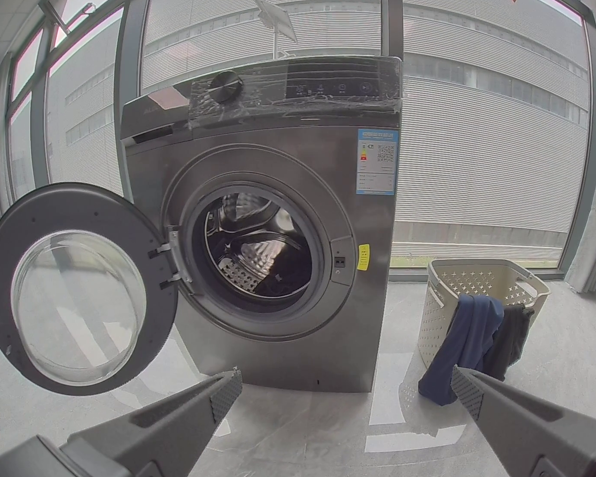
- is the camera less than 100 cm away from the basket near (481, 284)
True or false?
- true
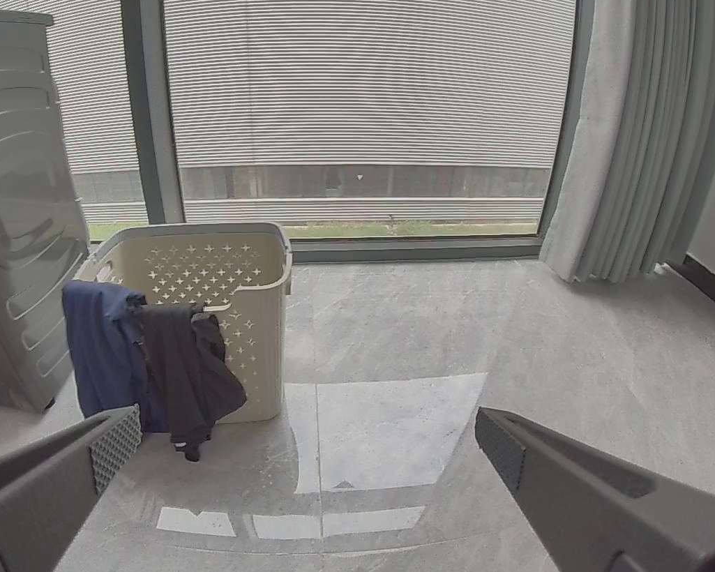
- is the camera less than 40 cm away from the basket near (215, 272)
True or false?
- false
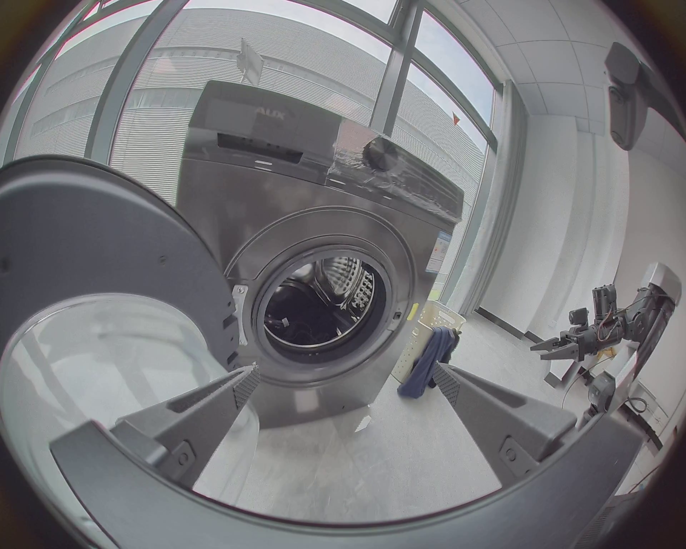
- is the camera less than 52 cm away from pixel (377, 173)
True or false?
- true
